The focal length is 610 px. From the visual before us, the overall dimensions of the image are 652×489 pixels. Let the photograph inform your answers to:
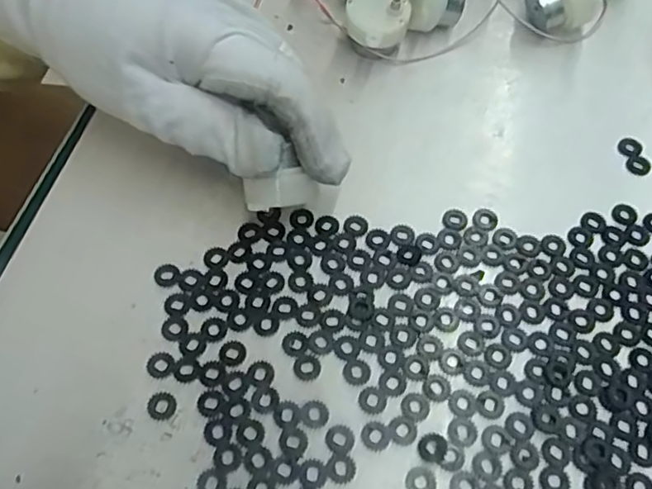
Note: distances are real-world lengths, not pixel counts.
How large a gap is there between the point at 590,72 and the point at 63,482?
0.31 m

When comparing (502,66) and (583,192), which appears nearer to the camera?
(583,192)

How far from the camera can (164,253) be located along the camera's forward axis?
26.1 centimetres

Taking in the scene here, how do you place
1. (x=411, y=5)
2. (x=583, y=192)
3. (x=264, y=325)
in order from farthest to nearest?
(x=411, y=5), (x=583, y=192), (x=264, y=325)

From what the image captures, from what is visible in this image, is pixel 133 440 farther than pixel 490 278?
No

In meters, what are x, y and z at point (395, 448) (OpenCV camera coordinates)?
(0.025, 0.075, 0.223)

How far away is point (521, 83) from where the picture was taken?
0.32m

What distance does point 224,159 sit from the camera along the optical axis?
24.7cm

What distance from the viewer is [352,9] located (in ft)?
1.00

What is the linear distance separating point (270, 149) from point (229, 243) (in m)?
0.05

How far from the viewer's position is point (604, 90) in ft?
1.02

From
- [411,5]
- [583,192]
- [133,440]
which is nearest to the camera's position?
[133,440]

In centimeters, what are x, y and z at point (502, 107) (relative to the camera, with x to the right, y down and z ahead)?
(8.9, -6.9, 30.6)

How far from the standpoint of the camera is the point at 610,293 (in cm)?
25.3

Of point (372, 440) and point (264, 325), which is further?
point (264, 325)

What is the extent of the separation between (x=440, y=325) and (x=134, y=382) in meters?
0.12

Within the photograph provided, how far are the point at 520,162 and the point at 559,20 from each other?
0.09 m

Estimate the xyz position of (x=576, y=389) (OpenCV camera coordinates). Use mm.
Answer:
(96, 55, 232)

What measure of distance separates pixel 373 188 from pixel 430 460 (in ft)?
0.40

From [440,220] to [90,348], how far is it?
15.6 centimetres

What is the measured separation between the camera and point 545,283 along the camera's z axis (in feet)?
0.84

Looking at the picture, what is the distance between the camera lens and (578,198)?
0.27 meters

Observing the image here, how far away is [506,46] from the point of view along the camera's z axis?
0.33 m
